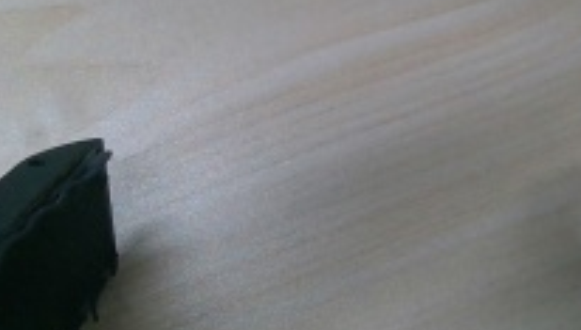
In this picture, how far from the camera is the spot at [179, 277] (millimetres)? Roughly is fine. Answer in a sentence.

The range from the camera to the spot at [179, 277] is 103 mm.

Please report the distance between the lens and the spot at [133, 66]. Give it in millimetres. Roughly is fine. Answer in a sentence.

The spot at [133, 66] appears at a camera distance of 121 mm.

From the camera's point of view, is the spot at [40, 224] or the spot at [410, 210] farther away? Answer in a sentence.

Measured from the camera, the farther of the spot at [410, 210] and the spot at [40, 224] is the spot at [410, 210].

Find the distance between the spot at [410, 308] and the spot at [396, 215]. Give it in millimetres. Roughly is fine. Answer in a sentence.

Going straight from the spot at [410, 308] to the spot at [396, 215] covers 16 mm.

